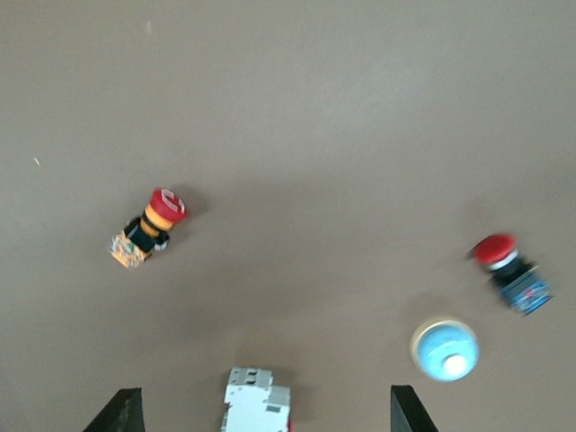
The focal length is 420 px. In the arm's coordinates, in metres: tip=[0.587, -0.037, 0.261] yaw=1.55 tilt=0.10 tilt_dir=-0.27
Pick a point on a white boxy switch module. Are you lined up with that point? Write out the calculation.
White boxy switch module: at (255, 409)
Where the gripper would land: (286, 245)
Gap right in the image ≈ -0.034 m
Gap up in the image ≈ -0.164 m
Image right, in the arm's axes = (cos(yaw), sin(yaw)) = (cos(1.55), sin(1.55)) = (0.021, 1.000)
Image up, in the arm's axes = (-sin(yaw), cos(yaw)) = (-1.000, 0.021)
Move = gap right * image right + gap up * image up = -0.034 * (0.021, 1.000) + (-0.164) * (-1.000, 0.021) = (0.163, -0.037) m
Goal = tip + move = (0.587, -0.037) + (0.163, -0.037) = (0.750, -0.074) m
Distance to move = sqrt(0.163^2 + (-0.037)^2) = 0.167 m
Lined up (within 0.02 m)? 0.167 >= 0.02, so no
